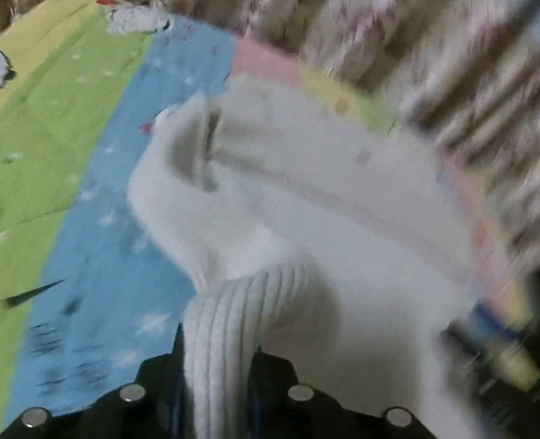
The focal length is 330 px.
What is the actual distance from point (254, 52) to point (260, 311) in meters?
0.468

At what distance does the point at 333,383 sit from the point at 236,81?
1.195 feet

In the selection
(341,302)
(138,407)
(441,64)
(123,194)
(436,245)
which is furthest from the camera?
(441,64)

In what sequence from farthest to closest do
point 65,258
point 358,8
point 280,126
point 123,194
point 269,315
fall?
1. point 358,8
2. point 280,126
3. point 123,194
4. point 65,258
5. point 269,315

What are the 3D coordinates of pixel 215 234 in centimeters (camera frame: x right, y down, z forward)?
(-3.3, 0.9, 19.7)

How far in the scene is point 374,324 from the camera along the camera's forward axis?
0.281 m

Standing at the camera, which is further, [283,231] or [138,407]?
[283,231]

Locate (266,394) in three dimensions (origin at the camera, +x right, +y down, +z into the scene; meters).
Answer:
(0.001, 0.045, 0.075)

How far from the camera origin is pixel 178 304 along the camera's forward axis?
0.694 ft

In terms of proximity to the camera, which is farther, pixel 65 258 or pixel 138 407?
pixel 65 258

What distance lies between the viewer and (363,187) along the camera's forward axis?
0.388m

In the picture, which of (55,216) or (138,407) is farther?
(55,216)

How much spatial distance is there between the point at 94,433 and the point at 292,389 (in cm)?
5.0

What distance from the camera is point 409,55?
0.702 metres

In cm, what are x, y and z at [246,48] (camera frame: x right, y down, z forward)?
(-2.8, -27.3, 46.9)

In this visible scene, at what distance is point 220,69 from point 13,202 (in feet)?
1.022

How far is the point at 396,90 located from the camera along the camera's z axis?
0.767 m

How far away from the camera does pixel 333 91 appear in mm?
518

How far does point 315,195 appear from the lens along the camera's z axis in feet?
1.086

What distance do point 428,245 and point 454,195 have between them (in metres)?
0.243

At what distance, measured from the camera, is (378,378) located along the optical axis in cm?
25.1

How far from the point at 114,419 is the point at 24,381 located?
140mm

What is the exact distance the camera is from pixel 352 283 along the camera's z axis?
29.3 cm
